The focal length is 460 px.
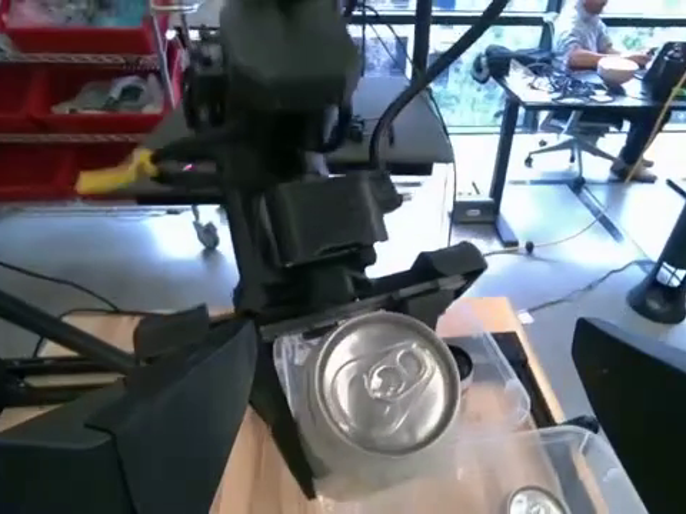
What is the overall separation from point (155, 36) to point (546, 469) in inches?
81.50

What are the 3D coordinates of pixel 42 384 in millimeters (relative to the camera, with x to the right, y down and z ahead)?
(-423, 181, 685)

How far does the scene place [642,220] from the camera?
8.517ft

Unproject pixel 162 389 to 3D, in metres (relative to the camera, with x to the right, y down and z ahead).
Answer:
(-0.027, 0.020, 0.072)

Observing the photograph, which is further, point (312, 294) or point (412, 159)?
point (412, 159)

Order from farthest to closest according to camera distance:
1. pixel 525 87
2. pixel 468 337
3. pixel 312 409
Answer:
pixel 525 87
pixel 468 337
pixel 312 409

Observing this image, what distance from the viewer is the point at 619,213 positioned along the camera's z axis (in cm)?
267.6

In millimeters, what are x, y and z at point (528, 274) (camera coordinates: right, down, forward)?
(912, 88, 2223)

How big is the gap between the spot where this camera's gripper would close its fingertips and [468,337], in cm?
46.8

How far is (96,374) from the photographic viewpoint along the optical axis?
27.22 inches

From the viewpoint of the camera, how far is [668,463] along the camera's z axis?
0.241 ft

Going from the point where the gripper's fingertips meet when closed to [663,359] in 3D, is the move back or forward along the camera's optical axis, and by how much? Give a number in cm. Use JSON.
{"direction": "back", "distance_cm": 3.1}

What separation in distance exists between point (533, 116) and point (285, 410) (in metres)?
3.63

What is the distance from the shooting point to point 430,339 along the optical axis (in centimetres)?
18.5

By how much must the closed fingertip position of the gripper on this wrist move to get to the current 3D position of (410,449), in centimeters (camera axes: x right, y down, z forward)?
(0.7, 5.3, 6.3)

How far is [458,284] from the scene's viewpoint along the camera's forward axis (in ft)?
0.84

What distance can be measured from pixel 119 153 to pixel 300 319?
7.499 ft

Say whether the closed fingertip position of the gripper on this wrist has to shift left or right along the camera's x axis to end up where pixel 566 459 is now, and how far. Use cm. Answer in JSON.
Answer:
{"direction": "right", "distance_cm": 20.8}

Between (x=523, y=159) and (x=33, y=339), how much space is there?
3.09 metres

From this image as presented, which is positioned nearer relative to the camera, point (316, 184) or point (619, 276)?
point (316, 184)

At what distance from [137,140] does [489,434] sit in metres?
2.10

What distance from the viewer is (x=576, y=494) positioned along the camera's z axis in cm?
44.8

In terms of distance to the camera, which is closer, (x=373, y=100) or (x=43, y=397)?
(x=43, y=397)

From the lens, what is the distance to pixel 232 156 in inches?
9.98

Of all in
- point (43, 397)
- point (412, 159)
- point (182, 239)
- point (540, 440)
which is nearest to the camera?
point (540, 440)

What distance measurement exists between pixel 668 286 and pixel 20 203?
9.865 feet

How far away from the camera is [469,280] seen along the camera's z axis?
254mm
